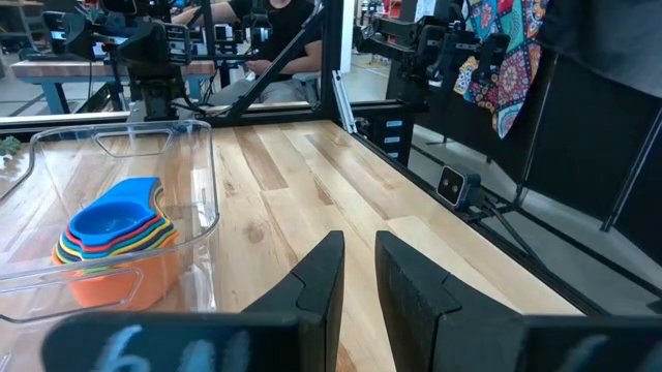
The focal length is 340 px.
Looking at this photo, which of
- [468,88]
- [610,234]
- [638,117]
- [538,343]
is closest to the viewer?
[538,343]

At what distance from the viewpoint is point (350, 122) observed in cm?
73.2

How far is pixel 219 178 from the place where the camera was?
1.645 feet

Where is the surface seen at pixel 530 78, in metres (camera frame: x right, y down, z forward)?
(1.244, -0.702, 2.099)

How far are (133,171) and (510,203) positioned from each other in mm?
2225

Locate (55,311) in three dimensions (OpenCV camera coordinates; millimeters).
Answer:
(-229, 101, 273)

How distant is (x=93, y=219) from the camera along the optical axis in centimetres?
26.4

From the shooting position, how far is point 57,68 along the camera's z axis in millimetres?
1404

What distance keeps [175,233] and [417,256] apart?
0.265 metres

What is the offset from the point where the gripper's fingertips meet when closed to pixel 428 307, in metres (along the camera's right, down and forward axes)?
(0.008, 0.003, -0.046)

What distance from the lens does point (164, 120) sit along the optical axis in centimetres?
66.0

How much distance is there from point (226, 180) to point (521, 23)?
2398 mm

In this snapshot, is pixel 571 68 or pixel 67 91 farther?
pixel 571 68

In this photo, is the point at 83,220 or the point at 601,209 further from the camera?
the point at 601,209

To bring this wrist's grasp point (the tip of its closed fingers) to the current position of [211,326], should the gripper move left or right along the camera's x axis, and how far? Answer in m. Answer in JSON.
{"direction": "left", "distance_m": 0.023}

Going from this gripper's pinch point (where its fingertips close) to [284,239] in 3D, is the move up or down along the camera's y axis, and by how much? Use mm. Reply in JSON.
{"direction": "down", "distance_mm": 37}

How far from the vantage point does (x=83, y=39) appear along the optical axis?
1.408ft

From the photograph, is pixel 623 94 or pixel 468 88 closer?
pixel 623 94

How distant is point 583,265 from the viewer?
5.362 ft

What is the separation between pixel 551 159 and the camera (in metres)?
2.094

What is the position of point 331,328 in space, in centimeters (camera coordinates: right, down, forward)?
(0.0, 2.6, 6.3)

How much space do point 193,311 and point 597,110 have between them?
223.5cm

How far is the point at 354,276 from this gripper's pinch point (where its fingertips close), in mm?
226

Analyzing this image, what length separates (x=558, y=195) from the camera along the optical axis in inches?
82.44

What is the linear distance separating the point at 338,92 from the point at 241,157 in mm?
293

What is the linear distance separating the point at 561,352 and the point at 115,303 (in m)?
0.302

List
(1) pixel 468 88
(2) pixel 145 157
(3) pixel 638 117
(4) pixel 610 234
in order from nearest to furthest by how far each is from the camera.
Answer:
(2) pixel 145 157, (3) pixel 638 117, (4) pixel 610 234, (1) pixel 468 88
